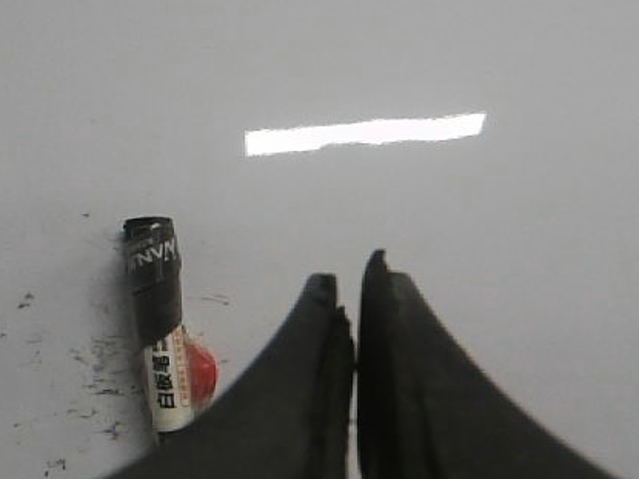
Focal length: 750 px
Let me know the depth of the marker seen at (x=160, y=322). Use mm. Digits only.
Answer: 305
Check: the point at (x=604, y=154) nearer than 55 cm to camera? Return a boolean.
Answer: True
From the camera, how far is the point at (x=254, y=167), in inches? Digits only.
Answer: 13.1
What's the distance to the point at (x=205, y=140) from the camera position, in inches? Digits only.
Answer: 12.9
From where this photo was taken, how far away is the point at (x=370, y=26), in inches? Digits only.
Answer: 13.1
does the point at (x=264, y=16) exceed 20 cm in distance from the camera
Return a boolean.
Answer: True
